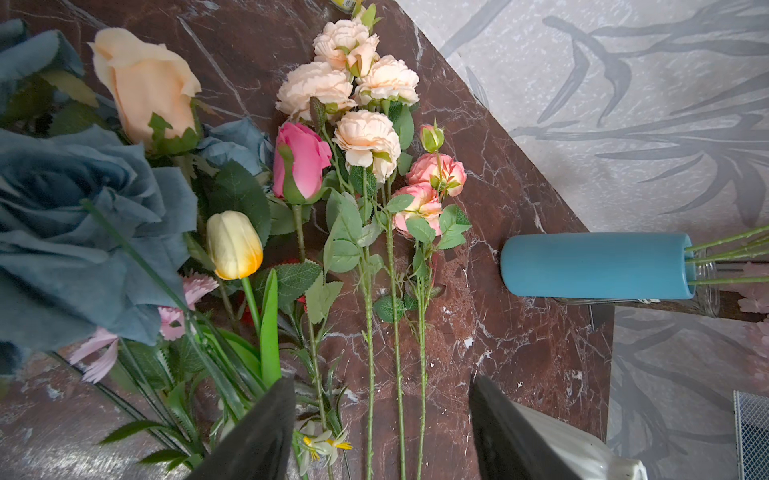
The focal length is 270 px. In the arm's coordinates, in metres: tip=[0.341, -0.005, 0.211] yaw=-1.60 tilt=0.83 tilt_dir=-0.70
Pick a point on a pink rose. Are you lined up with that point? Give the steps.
Pink rose: pixel (311, 151)
Where the gripper would land if lowered straight down: (282, 330)
Gap right in the picture ≈ 0.007 m
Gap up in the picture ≈ 0.128 m
Picture right, in the arm's axes = (cos(yaw), sin(yaw)) = (cos(-1.60), sin(-1.60)) = (-0.029, -1.000)
Picture up, in the arm's axes = (-sin(yaw), cos(yaw)) = (1.000, -0.029)
Move = gap right × picture right + gap up × picture up = 0.007 × (-0.029, -1.000) + 0.128 × (1.000, -0.029) = (0.128, -0.011) m
New position = tip + move = (0.341, -0.005) + (0.128, -0.011) = (0.469, -0.016) m
Distance to move = √(0.128² + (-0.011)²) = 0.128 m
Lined up (within 0.02 m)? 0.128 ≥ 0.02, so no
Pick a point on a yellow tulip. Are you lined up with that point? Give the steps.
Yellow tulip: pixel (236, 254)
Where the gripper would land if lowered straight down: (282, 330)
Gap right in the picture ≈ -0.038 m
Gap up in the picture ≈ 0.053 m
Picture right, in the arm's axes = (cos(yaw), sin(yaw)) = (cos(-1.60), sin(-1.60)) = (-0.029, -1.000)
Picture up, in the arm's axes = (-sin(yaw), cos(yaw)) = (1.000, -0.029)
Move = gap right × picture right + gap up × picture up = -0.038 × (-0.029, -1.000) + 0.053 × (1.000, -0.029) = (0.054, 0.036) m
New position = tip + move = (0.341, -0.005) + (0.054, 0.036) = (0.395, 0.031) m
Distance to move = √(0.054² + 0.036²) = 0.065 m
Lined up (within 0.02 m)? 0.065 ≥ 0.02, so no
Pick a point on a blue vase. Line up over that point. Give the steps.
Blue vase: pixel (570, 265)
Where the gripper would land if lowered straight down: (282, 330)
Gap right in the picture ≈ 0.372 m
Gap up in the picture ≈ 0.055 m
Picture right, in the arm's axes = (cos(yaw), sin(yaw)) = (cos(-1.60), sin(-1.60)) = (-0.029, -1.000)
Picture up, in the arm's axes = (-sin(yaw), cos(yaw)) = (1.000, -0.029)
Move = gap right × picture right + gap up × picture up = 0.372 × (-0.029, -1.000) + 0.055 × (1.000, -0.029) = (0.044, -0.374) m
New position = tip + move = (0.341, -0.005) + (0.044, -0.374) = (0.385, -0.379) m
Distance to move = √(0.044² + (-0.374)²) = 0.377 m
Lined up to begin with (within 0.02 m)? 0.377 ≥ 0.02, so no
